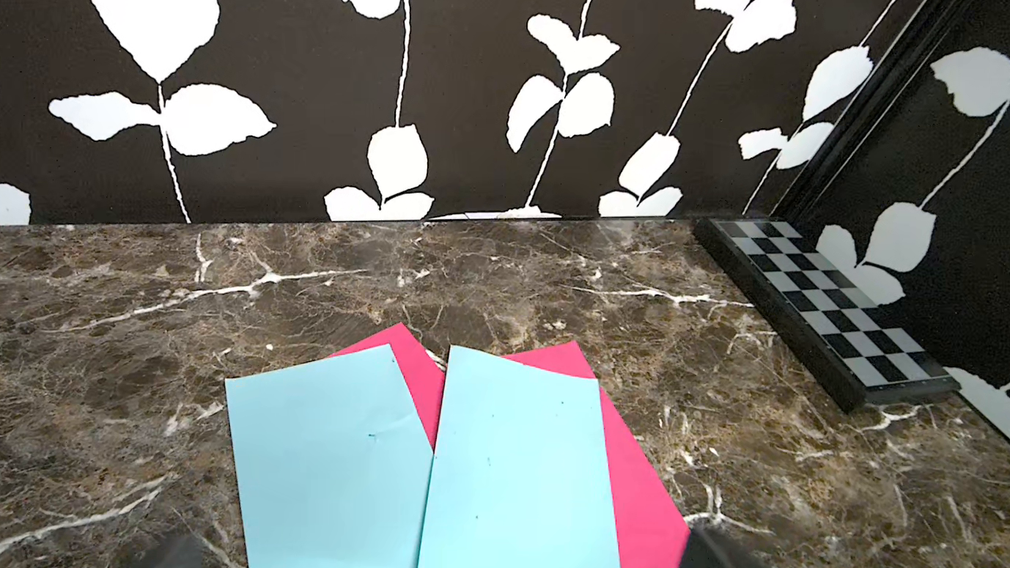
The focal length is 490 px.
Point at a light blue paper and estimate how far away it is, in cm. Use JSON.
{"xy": [332, 452], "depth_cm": 39.3}
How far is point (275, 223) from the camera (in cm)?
57.3
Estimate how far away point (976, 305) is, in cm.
61.4
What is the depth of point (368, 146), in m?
0.575
